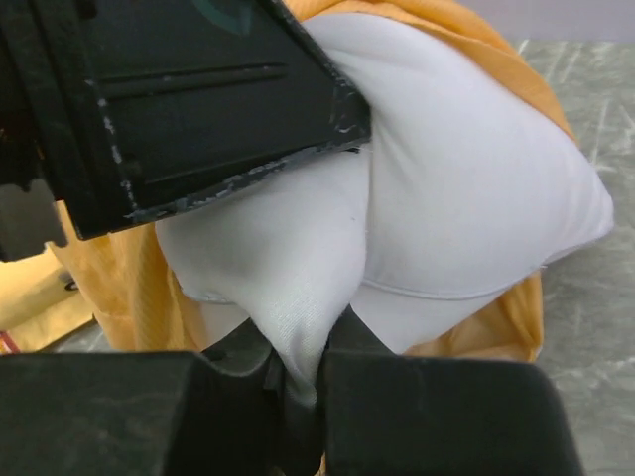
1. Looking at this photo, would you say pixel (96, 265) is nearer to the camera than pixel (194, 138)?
no
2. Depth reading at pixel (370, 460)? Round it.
3 centimeters
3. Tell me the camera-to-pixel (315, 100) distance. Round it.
10 centimeters
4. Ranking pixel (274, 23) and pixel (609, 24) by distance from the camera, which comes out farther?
pixel (609, 24)
